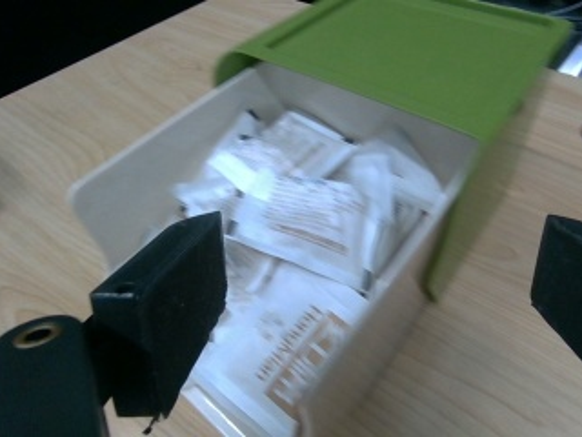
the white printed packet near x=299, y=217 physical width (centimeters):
6
